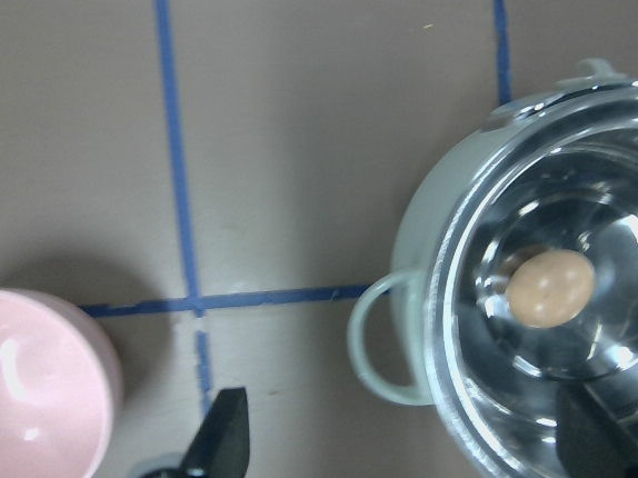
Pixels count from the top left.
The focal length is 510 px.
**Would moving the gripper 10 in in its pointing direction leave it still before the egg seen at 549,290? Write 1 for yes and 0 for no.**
0

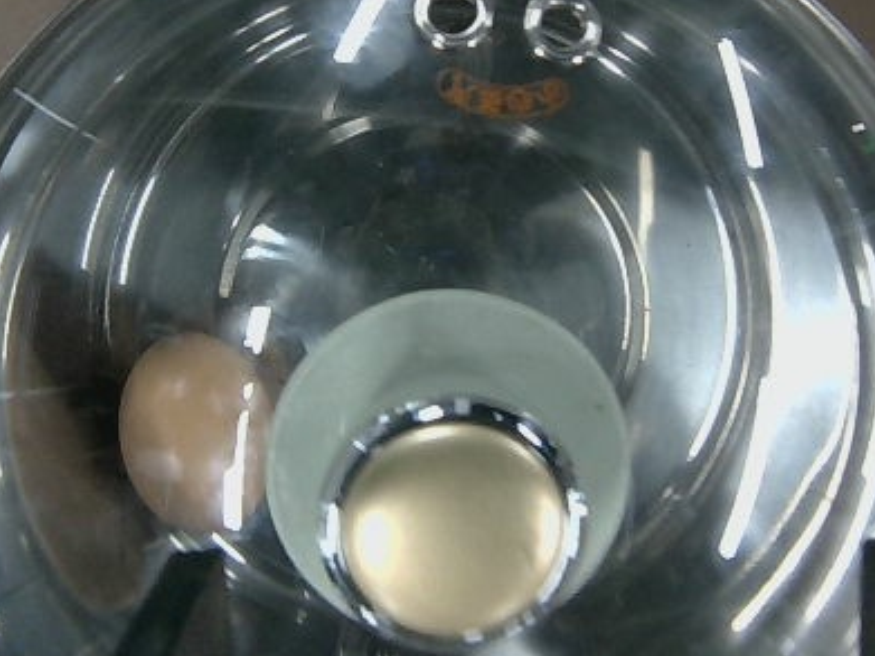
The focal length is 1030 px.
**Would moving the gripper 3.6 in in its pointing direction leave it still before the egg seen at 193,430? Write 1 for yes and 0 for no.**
1

